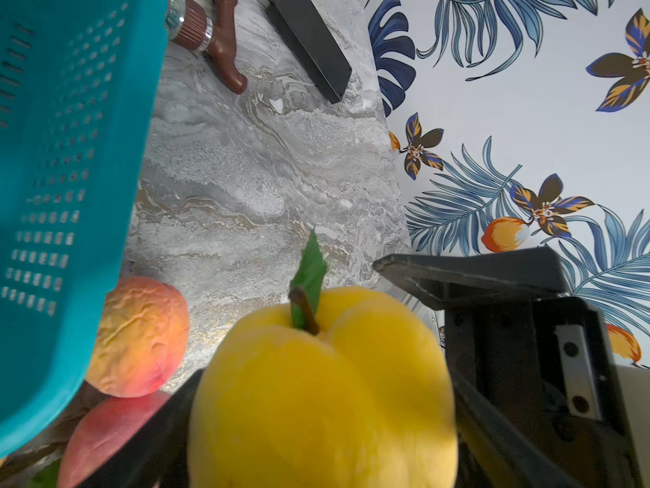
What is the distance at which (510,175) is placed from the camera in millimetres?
519

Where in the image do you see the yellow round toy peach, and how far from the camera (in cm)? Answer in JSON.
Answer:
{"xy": [323, 401], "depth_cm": 6.1}

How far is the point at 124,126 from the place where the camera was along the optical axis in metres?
0.137

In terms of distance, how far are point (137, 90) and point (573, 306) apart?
254 mm

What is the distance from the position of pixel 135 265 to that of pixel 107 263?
0.364 ft

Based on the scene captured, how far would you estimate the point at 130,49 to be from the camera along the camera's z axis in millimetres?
139

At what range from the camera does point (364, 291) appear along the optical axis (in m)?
0.088

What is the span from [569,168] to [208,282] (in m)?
0.594

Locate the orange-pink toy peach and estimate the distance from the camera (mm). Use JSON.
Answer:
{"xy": [137, 338], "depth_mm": 174}

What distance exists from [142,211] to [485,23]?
599 millimetres

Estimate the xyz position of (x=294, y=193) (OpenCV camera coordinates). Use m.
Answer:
(-0.040, -0.064, 0.361)

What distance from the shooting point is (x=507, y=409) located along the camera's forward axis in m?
0.155

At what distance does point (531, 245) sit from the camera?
21.35 inches

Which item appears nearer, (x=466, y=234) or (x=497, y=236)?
(x=497, y=236)

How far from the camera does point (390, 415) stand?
0.065 metres

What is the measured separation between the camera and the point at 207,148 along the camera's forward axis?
27.2cm

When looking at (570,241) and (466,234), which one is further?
(466,234)

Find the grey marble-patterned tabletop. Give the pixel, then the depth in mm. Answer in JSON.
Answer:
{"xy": [239, 181], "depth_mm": 300}

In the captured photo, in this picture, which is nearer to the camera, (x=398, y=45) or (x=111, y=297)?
(x=111, y=297)

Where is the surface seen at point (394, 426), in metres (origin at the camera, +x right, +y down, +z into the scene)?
(0.016, 0.039, 0.065)
